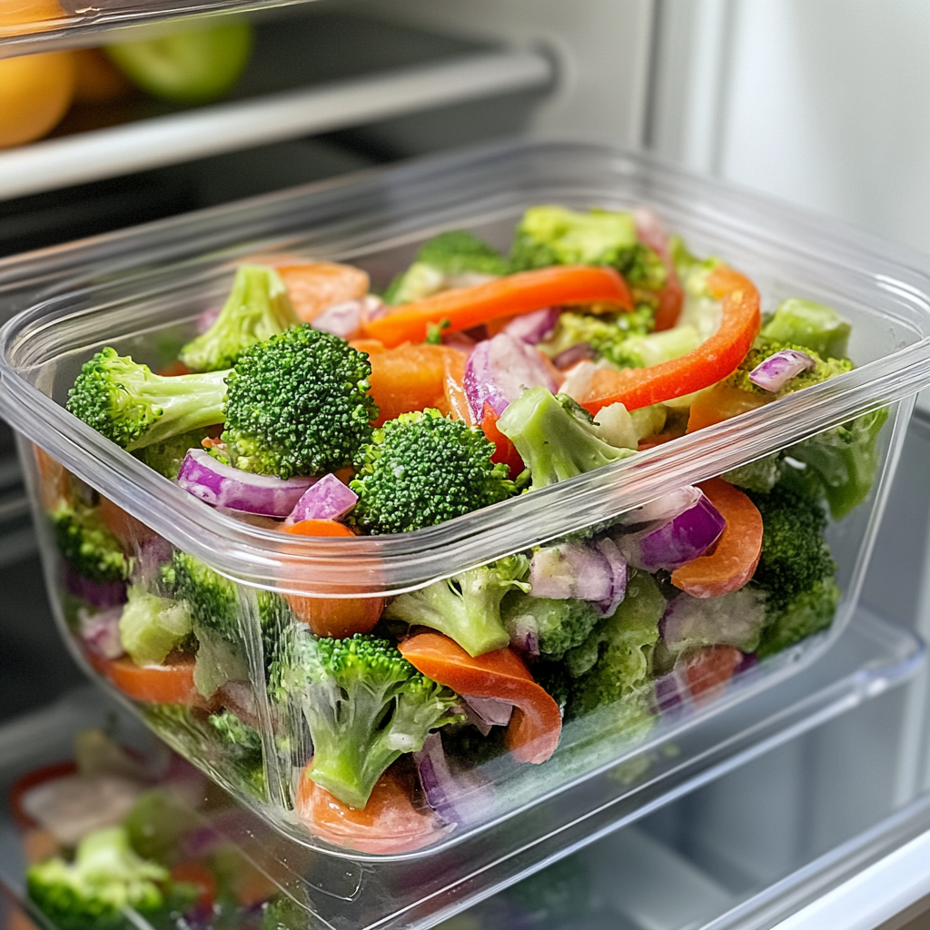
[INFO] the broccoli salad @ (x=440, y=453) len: 250 mm
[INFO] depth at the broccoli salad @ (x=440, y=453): 530 mm
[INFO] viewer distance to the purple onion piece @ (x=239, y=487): 536 mm
